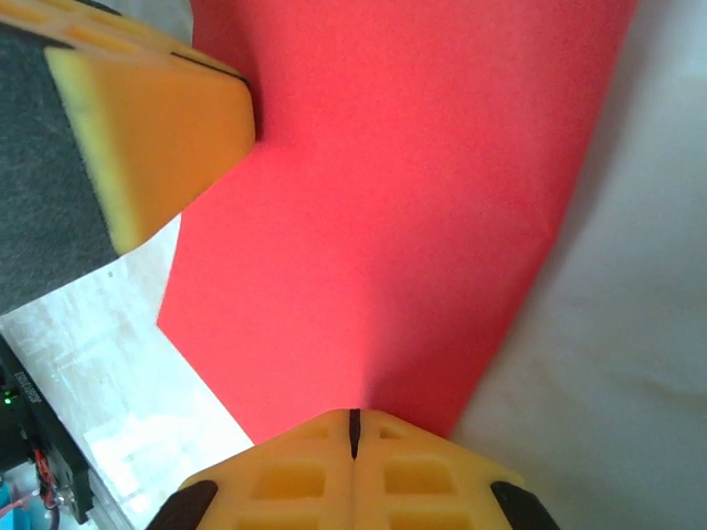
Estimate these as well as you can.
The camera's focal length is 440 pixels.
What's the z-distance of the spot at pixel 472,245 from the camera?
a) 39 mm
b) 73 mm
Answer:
b
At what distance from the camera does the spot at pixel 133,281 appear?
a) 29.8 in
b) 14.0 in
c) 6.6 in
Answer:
c
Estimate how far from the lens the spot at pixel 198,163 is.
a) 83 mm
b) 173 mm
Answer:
a
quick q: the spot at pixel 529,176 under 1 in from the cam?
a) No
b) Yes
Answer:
a
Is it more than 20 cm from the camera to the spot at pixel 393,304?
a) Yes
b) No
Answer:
b
